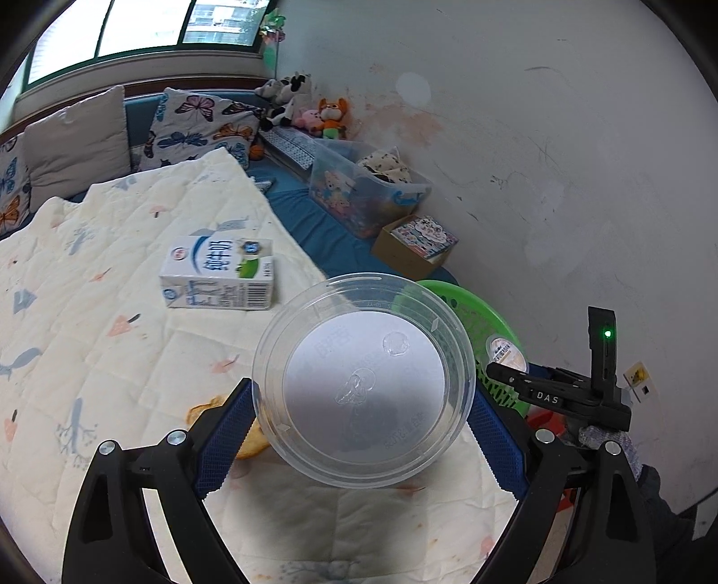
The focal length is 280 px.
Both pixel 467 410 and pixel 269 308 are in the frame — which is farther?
pixel 269 308

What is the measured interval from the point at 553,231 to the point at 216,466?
1.008 m

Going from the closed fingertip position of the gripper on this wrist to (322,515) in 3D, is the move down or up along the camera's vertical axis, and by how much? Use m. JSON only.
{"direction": "down", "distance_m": 0.115}

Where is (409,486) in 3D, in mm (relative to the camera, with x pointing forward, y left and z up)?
(190, -43, -149)

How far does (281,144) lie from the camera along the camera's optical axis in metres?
1.208

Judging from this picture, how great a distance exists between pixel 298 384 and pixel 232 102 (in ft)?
5.217

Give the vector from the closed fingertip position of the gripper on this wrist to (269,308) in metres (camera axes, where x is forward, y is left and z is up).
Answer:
(0.132, 0.087, 0.032)

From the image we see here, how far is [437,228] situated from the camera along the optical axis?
1015mm

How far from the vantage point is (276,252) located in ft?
1.067

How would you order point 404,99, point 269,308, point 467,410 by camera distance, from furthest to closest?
1. point 404,99
2. point 269,308
3. point 467,410

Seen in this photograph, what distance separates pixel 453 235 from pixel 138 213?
1.013m

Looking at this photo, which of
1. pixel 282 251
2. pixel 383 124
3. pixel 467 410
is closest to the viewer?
pixel 467 410

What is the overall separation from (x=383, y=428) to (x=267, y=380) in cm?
5.0

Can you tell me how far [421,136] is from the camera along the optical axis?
3.124ft

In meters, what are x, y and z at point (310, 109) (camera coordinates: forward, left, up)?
(1.194, 0.255, 1.050)

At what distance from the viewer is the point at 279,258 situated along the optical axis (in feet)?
1.044

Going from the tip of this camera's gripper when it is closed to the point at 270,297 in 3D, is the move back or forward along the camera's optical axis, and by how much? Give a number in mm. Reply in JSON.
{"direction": "forward", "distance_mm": 120}

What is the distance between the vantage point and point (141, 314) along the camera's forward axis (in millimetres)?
204

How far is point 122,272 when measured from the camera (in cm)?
22.2

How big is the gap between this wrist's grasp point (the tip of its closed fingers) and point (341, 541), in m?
0.134

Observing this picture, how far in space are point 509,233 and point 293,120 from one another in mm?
1185

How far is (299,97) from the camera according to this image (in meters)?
1.164

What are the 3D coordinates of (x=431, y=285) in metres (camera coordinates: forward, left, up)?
(0.448, -0.122, 0.033)

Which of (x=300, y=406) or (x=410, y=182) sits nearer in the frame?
(x=300, y=406)

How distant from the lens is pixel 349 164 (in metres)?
0.849

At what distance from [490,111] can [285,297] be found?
38.39 inches

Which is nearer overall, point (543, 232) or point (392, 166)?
point (543, 232)
